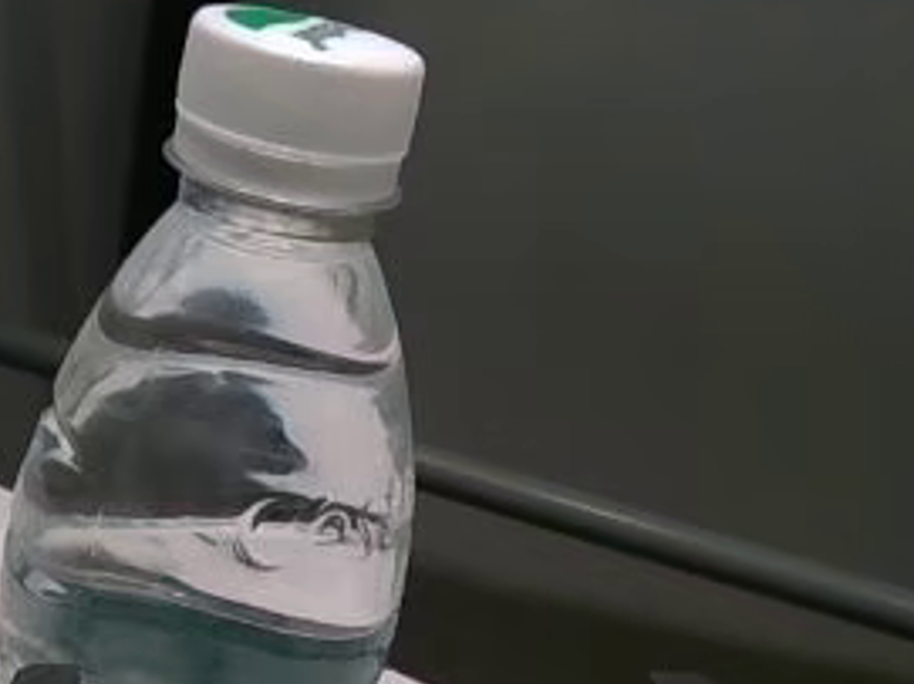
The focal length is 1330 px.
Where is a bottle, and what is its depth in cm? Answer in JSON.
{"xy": [217, 493], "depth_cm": 17.4}
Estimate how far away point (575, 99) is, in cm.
75.8
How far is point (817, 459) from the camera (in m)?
0.798
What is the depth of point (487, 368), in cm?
84.6
